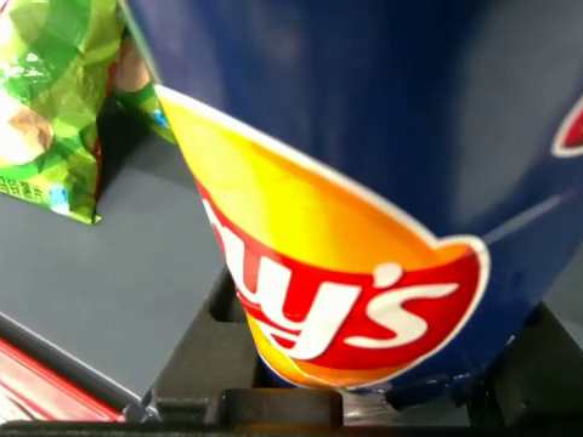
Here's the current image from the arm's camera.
The camera depth at point (74, 181) is 11.7 inches.
Between point (20, 380) and point (198, 368), the greater distance from the camera belongs to point (20, 380).
From the lens, point (61, 399) is about 9.0 inches away.
The camera depth at point (124, 340) is 9.5 inches.
Point (105, 274) has a depth from the camera of 10.8 inches.
The distance separating point (198, 368) and point (20, 380) is roughly 9.0 inches.
In this image, the depth of point (117, 216) is roughly 12.2 inches.
